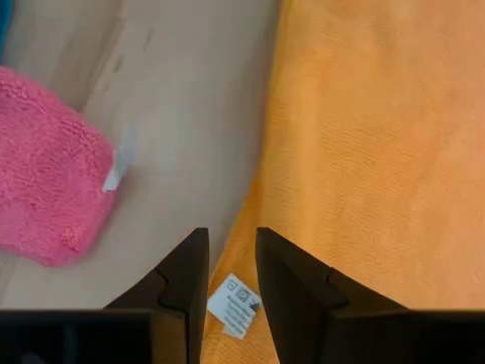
[request] Which side of the small white care label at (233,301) is the orange towel at (391,186) on in the image, left or right?
[reply] Right.
[request] For the orange towel at (391,186) to reach the small white care label, which vertical direction in the image does it need to move?
[reply] Down.
[request] Does the small white care label measure narrower than 10 mm? Write 1 for yes and 0 for no.
[reply] 0
